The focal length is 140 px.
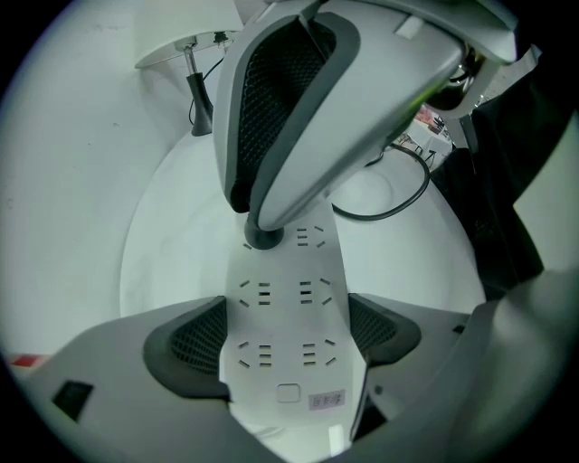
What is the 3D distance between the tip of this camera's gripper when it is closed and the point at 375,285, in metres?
0.08

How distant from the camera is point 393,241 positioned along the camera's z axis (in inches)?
5.44

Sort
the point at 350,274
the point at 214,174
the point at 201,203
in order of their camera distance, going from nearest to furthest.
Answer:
1. the point at 350,274
2. the point at 201,203
3. the point at 214,174

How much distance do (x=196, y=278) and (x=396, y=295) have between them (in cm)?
20.5

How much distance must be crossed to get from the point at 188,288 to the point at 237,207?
0.10 m

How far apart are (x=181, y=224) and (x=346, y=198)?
0.21m

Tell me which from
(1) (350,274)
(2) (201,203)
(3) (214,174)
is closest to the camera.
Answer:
(1) (350,274)

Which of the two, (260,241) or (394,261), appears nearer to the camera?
(260,241)

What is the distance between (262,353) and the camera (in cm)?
7.4

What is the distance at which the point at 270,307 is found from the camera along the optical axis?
8.8cm

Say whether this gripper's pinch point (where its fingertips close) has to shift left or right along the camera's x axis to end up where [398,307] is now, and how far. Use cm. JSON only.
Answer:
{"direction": "right", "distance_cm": 3.6}

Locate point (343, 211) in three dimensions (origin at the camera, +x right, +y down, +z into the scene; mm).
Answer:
(62, -25, 149)

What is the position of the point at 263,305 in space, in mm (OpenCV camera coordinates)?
(-18, 51, 89)

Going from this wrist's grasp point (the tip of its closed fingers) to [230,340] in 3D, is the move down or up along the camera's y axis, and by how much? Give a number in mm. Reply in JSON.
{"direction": "down", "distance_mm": 23}

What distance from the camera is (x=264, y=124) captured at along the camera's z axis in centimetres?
8.1

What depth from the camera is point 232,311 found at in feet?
0.28

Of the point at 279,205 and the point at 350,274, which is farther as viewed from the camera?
the point at 350,274

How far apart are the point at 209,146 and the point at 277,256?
0.26m

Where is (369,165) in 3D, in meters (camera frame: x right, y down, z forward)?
(0.133, -0.112, 0.194)

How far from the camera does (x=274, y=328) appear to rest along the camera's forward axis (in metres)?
0.08

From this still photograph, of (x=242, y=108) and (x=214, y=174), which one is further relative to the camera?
(x=214, y=174)

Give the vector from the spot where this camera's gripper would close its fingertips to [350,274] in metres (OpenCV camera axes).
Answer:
(0.052, -0.013, 0.014)

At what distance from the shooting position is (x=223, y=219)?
147 mm

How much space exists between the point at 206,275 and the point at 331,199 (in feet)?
0.53

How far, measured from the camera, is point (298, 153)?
2.03 inches

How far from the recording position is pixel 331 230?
114mm

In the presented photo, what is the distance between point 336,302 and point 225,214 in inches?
5.62
